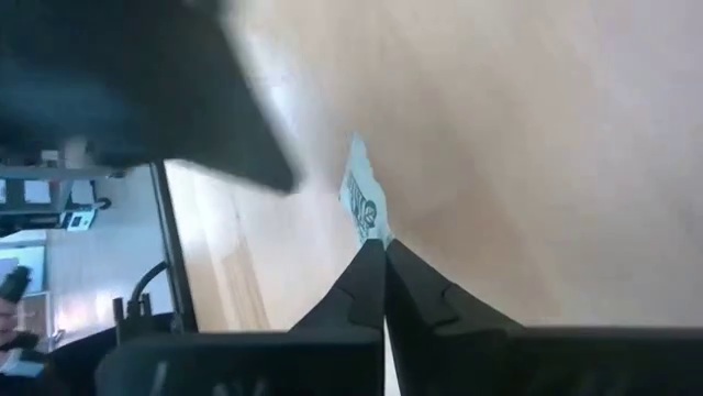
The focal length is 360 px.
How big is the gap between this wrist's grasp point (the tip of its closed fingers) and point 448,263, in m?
0.025

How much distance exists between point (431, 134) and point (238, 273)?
0.148 m

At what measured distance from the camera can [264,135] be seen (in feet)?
0.434

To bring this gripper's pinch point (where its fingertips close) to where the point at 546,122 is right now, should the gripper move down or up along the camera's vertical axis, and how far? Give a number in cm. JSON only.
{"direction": "up", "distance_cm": 4.0}

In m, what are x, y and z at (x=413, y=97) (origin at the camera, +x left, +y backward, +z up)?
(-0.023, -0.131, 0.038)

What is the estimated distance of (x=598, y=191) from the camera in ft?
0.301

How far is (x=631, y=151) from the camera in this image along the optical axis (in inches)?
3.43

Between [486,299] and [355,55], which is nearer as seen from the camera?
[486,299]

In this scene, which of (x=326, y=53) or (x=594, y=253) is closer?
(x=594, y=253)

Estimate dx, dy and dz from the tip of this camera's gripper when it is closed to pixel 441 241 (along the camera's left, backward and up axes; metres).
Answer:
(-0.020, -0.013, 0.004)

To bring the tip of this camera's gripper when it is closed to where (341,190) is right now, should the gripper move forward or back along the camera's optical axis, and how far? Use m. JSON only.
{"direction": "forward", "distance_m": 0.044}

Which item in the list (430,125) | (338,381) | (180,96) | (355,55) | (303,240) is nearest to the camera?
(338,381)

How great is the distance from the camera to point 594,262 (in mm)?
92

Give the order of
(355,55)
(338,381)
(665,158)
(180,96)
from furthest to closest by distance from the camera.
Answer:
1. (355,55)
2. (180,96)
3. (665,158)
4. (338,381)

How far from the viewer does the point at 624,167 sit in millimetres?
88

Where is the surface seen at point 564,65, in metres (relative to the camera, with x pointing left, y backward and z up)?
(-0.059, -0.097, 0.037)

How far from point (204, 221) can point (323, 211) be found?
123mm

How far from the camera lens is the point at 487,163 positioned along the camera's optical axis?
112mm

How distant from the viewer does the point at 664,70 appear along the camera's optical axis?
8.3 cm

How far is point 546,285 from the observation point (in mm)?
100

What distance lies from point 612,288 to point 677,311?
12 millimetres

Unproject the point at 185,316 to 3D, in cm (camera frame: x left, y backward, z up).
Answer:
(12.2, -25.7, -8.5)

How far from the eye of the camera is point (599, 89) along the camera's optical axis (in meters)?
0.092

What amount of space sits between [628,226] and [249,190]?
176 mm

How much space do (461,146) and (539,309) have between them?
5.5 centimetres

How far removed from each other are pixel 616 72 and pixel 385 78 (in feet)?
0.251
